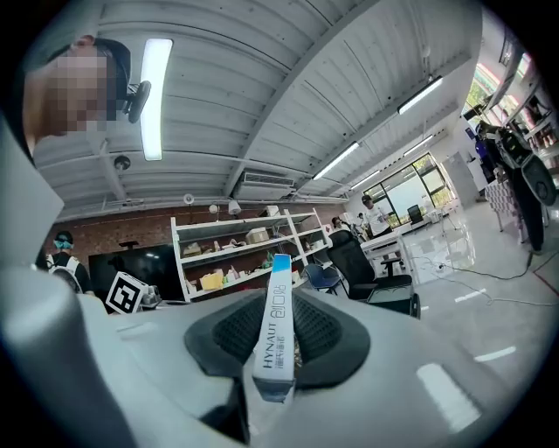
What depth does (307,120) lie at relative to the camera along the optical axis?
1.708m

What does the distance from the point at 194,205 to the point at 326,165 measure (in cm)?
272.4

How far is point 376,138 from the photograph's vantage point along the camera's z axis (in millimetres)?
2473

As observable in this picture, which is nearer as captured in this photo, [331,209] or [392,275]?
[392,275]

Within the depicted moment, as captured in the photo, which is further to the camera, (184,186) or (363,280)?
(184,186)

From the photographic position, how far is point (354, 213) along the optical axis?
536.5 centimetres

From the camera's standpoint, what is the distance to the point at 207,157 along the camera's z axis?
176.9 cm

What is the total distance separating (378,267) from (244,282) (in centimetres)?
282.2

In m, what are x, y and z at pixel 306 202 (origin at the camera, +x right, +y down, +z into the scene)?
(0.833, -0.712, 4.093)

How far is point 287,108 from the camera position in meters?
1.451

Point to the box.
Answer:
[273,327]

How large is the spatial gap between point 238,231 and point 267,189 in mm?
1060

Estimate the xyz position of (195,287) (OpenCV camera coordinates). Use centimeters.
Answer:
(-101.4, 74.8, 132.7)

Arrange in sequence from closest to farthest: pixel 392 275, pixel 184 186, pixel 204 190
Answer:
pixel 392 275, pixel 184 186, pixel 204 190

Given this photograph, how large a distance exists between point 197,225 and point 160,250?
603mm

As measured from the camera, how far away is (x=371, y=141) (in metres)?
2.552

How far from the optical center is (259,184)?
247.6 centimetres

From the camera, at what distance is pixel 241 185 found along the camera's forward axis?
2301 millimetres
